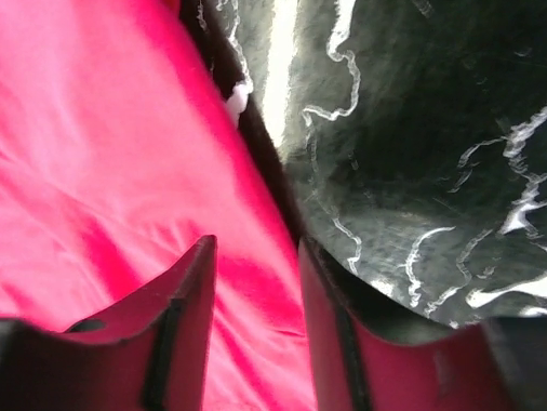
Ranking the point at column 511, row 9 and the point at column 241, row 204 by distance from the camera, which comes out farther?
As for the point at column 511, row 9 and the point at column 241, row 204, the farther away is the point at column 241, row 204.

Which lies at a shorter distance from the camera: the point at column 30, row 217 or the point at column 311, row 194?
Of the point at column 30, row 217 and the point at column 311, row 194, the camera is closer to the point at column 311, row 194.

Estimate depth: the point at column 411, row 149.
The point at column 411, row 149 has a depth from the camera of 13.3 centimetres.

